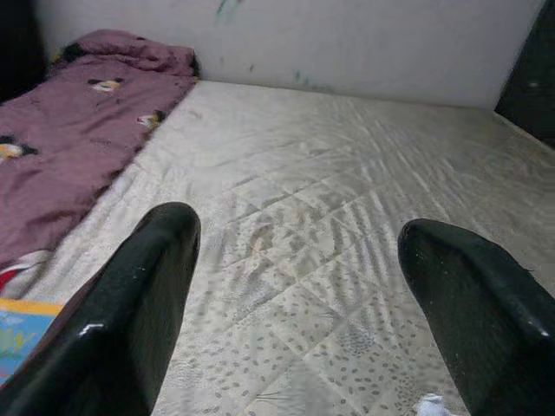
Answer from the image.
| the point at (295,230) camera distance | 67.3 cm |
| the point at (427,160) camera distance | 99.8 cm |
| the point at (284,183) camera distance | 81.0 cm |
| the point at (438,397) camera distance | 36.6 cm |
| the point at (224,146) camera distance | 93.2 cm |
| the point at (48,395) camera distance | 5.3 cm |
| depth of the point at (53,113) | 93.4 cm |
